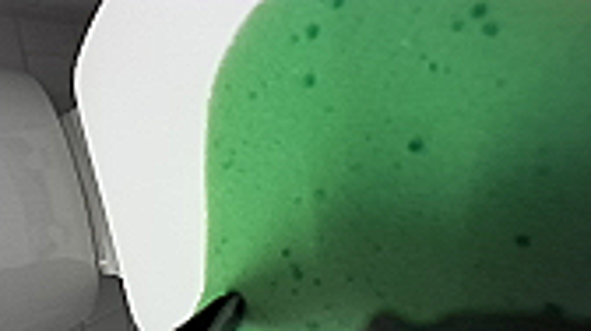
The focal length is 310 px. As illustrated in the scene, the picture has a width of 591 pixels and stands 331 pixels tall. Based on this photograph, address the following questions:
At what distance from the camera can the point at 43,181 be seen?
1.057 feet

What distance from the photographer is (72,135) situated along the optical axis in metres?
0.356

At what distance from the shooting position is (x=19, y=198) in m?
0.303

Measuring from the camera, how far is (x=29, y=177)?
31.3cm

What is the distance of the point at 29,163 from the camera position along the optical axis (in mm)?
316

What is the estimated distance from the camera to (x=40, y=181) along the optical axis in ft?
1.046

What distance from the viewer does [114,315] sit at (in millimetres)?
619
